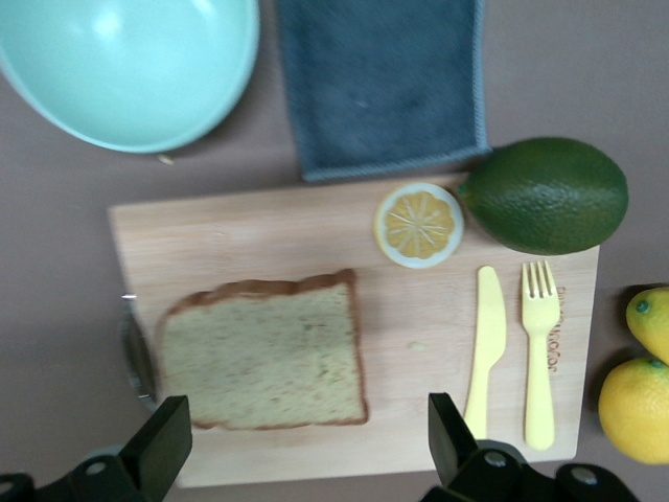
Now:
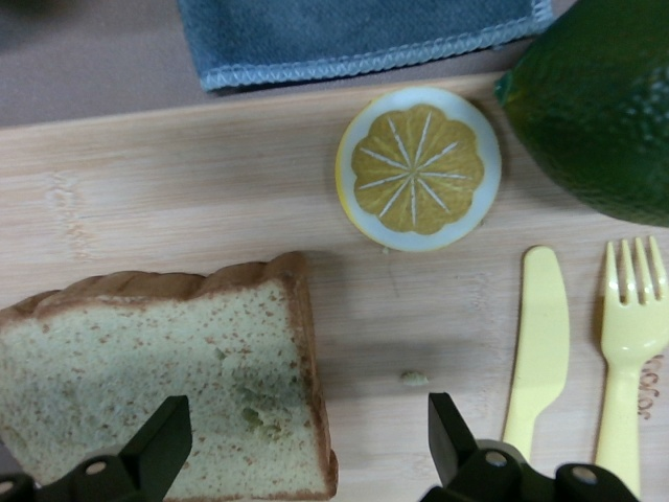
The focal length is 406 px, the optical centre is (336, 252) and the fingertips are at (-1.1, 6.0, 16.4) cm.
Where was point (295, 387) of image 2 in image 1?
[349, 347]
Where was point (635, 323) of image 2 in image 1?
[540, 309]
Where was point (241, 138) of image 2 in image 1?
[324, 206]
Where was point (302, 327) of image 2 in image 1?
[356, 310]
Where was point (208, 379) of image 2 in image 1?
[298, 342]
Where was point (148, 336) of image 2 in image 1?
[266, 316]
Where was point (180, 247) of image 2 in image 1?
[281, 265]
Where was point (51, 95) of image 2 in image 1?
[220, 180]
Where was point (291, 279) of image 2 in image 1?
[351, 283]
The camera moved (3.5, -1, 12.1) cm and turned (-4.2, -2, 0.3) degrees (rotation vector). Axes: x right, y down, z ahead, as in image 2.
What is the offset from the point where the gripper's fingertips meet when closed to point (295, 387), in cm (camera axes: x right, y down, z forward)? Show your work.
Same point in image 1: (349, 347)
Lens distortion: small
With the camera's turn undone = (349, 347) rotated by (4.2, 2, -0.3) degrees = (363, 316)
Parallax in y = 316 − 387 = -71 px
Pixels from centre = 316 − 252 = 64 px
Depth = (focal length × move down − pixels from centre × move ahead) / parallax = (406 × (-1) − 64 × 12.1) / (-71) = (-406 − 774.4) / (-71) = -1180.4 / (-71) = 16.6 cm
Right of the camera = (x − centre x) × depth / focal length = (295 − 336) × 16.6 / 406 = -1.7 cm
Down from the camera = (y − centre y) × depth / focal length = (387 − 252) × 16.6 / 406 = 5.5 cm
Offset = (right, down, depth) − fingertips = (-1.7, 5.5, 16.6) − (-1.1, 6.0, 16.4) = (-0.6, -0.5, 0.2) cm
Between the fingers? yes
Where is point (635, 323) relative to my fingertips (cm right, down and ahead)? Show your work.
Same point in image 1: (540, 309)
Lens distortion: small
With the camera's turn undone = (540, 309) rotated by (4.2, 2, -0.3) degrees = (557, 279)
Parallax in x = 557 − 635 = -78 px
Pixels from centre = 557 − 336 = 221 px
Depth = (focal length × move right − pixels from centre × move ahead) / parallax = (406 × 3.5 − 221 × 12.1) / (-78) = (1421 − 2674.1) / (-78) = -1253.1 / (-78) = 16.1 cm
Right of the camera = (x − centre x) × depth / focal length = (635 − 336) × 16.1 / 406 = 11.9 cm
Down from the camera = (y − centre y) × depth / focal length = (323 − 252) × 16.1 / 406 = 2.8 cm
Offset = (right, down, depth) − fingertips = (11.9, 2.8, 16.1) − (-1.1, 6.0, 16.4) = (13.0, -3.2, -0.3) cm
Between the fingers? no
